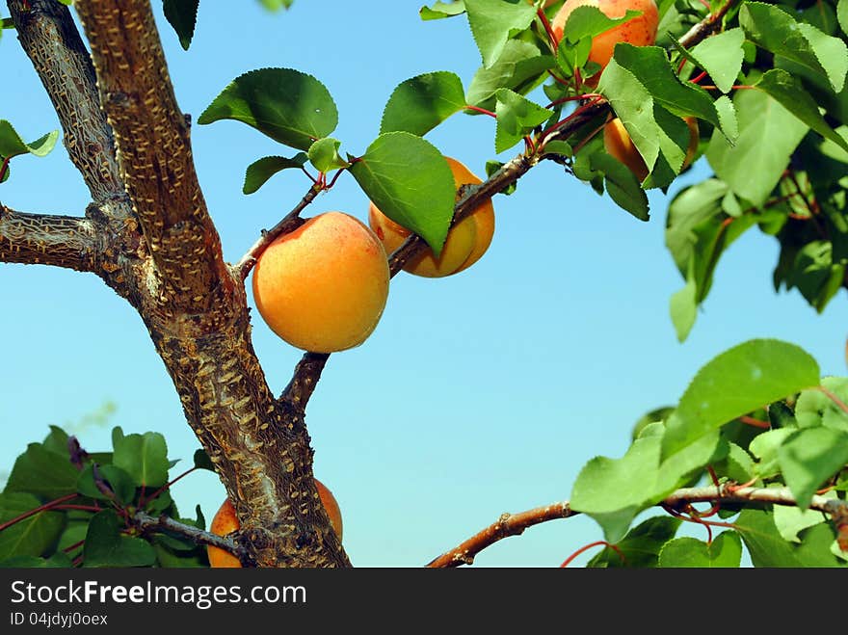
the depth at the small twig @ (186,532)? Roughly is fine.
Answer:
About 60 cm
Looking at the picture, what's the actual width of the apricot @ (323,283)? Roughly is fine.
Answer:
About 5 cm
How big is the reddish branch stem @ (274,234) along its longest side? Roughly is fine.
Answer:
About 5 cm
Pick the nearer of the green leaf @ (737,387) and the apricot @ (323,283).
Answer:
The green leaf
